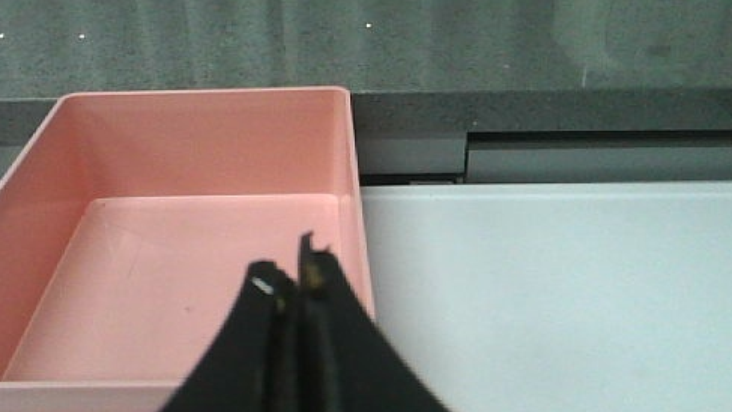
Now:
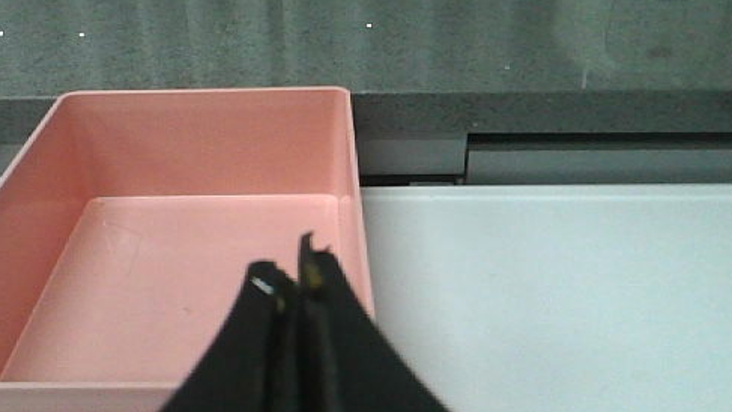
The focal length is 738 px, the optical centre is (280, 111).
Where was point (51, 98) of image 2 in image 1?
[52, 99]
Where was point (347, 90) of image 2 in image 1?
[347, 90]
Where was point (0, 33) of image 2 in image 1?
[1, 35]
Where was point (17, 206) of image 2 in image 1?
[18, 208]
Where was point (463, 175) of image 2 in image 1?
[463, 174]
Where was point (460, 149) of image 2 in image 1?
[460, 148]
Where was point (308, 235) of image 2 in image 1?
[308, 235]
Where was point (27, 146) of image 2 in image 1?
[28, 147]
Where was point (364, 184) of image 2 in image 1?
[364, 183]
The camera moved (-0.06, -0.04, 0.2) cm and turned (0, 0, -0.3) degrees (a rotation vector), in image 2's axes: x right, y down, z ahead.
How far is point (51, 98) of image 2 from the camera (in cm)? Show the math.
Match in image 1: (52, 99)
Lens distortion: small
Without the rotation = (52, 99) rotated by (0, 0, 0.3) degrees = (52, 98)
Parallax in x = 52 - 51 = 1 px, too small to triangulate
Depth by eye ≈ 63.2 cm
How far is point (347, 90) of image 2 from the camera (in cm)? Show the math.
Match in image 1: (347, 90)
Lens distortion: small
Without the rotation = (347, 90) rotated by (0, 0, 0.3) degrees = (347, 90)
Parallax in x = 347 - 347 = 0 px, too small to triangulate
Depth by eye ≈ 62.7 cm
